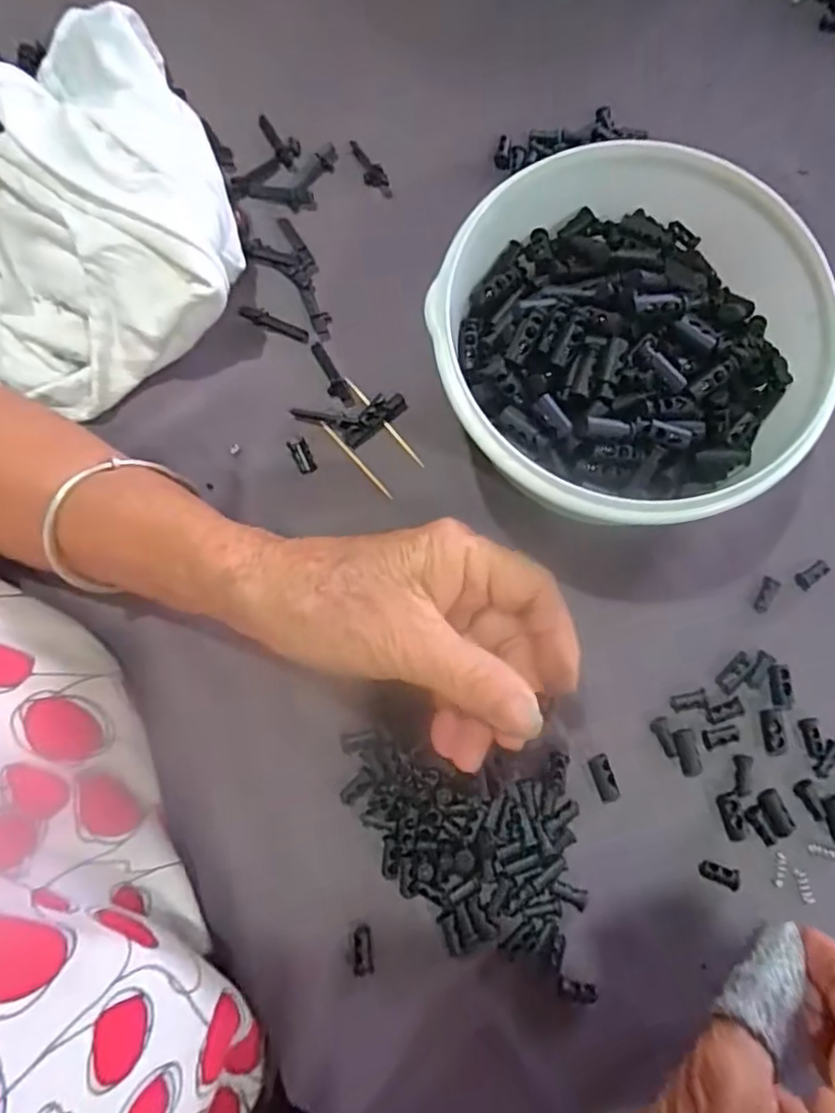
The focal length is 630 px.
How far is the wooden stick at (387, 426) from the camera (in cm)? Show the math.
Opposite edges: (345, 378), (424, 467)
Real size ≈ 5.9 cm
Size in pixels = √((424 − 345)² + (467 − 378)²) = 119 px
Distance from the camera = focal length × real size ÷ size in pixels = 630 × 5.9 ÷ 119 = 31.2 cm
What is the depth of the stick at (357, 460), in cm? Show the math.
Opposite edges: (322, 424), (391, 499)
Real size ≈ 5.0 cm
Size in pixels = √((391 − 322)² + (499 − 424)²) = 102 px
Distance from the camera = focal length × real size ÷ size in pixels = 630 × 5.0 ÷ 102 = 30.9 cm
